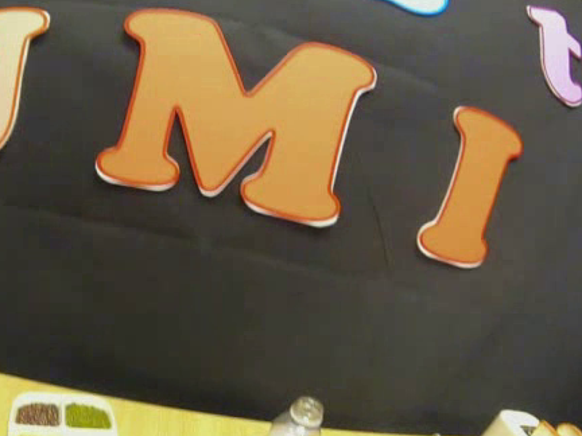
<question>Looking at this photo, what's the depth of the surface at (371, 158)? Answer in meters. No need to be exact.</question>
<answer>0.65 m</answer>
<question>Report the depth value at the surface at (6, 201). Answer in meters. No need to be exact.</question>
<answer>0.54 m</answer>
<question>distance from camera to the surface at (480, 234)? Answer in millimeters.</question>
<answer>691 mm</answer>
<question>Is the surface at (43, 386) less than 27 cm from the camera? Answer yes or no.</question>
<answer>no</answer>
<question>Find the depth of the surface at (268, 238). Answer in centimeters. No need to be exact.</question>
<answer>63 cm</answer>
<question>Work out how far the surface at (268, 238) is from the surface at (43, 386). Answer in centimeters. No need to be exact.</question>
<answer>45 cm</answer>
